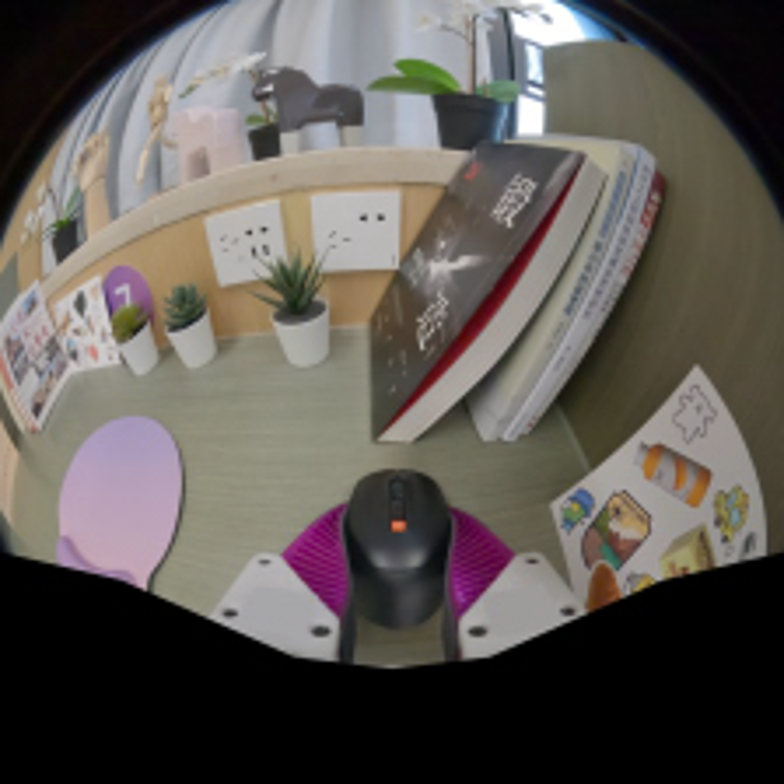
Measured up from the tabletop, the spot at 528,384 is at 66 mm.
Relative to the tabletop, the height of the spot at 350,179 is 179 mm.
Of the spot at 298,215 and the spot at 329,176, the spot at 329,176 is higher.
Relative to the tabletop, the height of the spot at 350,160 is 199 mm.
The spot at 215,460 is 0 mm above the tabletop.
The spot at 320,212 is 145 mm above the tabletop.
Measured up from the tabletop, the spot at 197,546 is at 0 mm.
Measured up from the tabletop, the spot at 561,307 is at 126 mm.
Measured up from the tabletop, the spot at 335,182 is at 177 mm.
